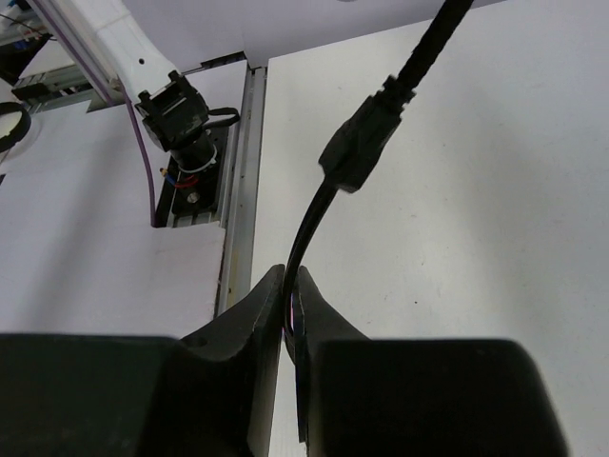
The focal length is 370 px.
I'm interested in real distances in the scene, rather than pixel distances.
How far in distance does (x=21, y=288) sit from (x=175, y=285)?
0.867 feet

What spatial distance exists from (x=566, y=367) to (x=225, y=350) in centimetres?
36.0

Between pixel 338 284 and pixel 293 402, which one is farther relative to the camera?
pixel 338 284

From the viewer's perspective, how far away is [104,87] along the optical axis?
75.3 cm

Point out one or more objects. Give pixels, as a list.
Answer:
- cable [310, 224]

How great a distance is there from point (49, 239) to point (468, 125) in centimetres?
66.2

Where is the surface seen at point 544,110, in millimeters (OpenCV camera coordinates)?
(322, -165, 493)

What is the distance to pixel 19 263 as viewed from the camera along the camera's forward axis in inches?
22.77

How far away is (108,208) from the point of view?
60.2 cm

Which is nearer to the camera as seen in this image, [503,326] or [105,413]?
[105,413]

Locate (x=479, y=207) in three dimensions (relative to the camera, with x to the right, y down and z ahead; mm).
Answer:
(203, -32, 432)

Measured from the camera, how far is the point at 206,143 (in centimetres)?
55.9

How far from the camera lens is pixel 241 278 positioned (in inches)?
18.09

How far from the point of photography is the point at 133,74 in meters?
0.447

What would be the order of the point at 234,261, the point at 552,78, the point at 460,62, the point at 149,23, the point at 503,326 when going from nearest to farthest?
1. the point at 503,326
2. the point at 234,261
3. the point at 552,78
4. the point at 460,62
5. the point at 149,23

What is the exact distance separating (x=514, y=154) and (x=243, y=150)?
0.396 metres

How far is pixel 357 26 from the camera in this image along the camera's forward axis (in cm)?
73.7

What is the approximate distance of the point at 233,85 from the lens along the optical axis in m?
0.721
